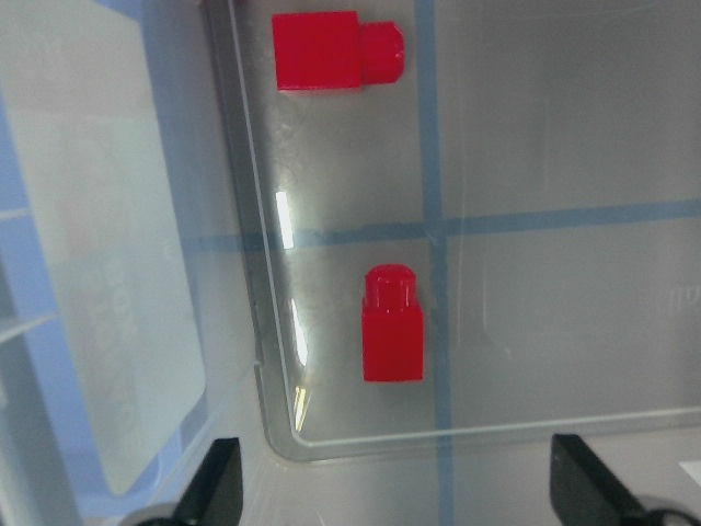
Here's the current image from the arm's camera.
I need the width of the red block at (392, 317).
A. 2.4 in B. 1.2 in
B
